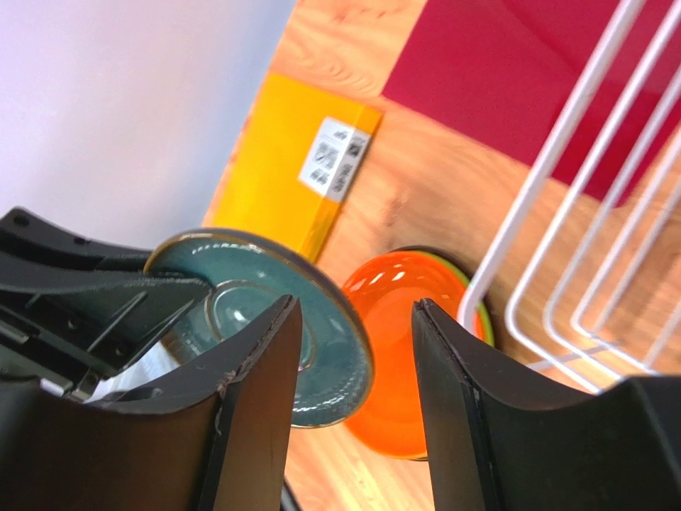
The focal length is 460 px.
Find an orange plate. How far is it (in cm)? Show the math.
Location: (403, 277)
Edge pixels: (367, 445), (412, 251)
Span in the image = √((412 - 367)² + (445 - 251)²) = 199 px
Actual span ≈ 15.1 cm
Distance from the camera = focal length · actual span / span in the image = 460 · 15.1 / 199 = 34.9 cm
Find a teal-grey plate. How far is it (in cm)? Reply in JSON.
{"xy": [252, 270], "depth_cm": 22.3}
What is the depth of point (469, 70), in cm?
36.8
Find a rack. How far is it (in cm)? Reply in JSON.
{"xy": [630, 323], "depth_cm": 26.2}
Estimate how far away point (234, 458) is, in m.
0.074
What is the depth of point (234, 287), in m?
0.237
